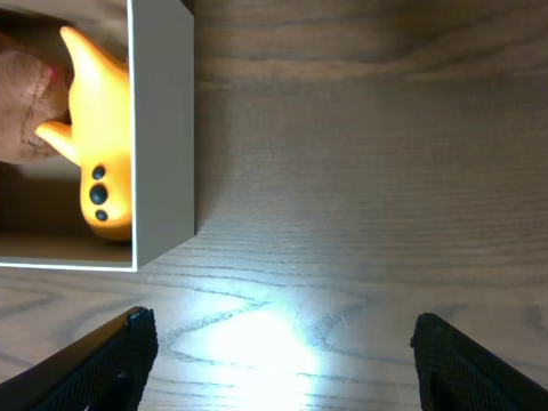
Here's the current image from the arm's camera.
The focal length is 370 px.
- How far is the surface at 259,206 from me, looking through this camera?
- Looks like 0.311 m.
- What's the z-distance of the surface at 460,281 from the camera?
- Close to 0.296 m.
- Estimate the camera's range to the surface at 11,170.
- The surface at 11,170 sits about 0.334 m away.
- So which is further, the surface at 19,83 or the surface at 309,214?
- It would be the surface at 309,214.
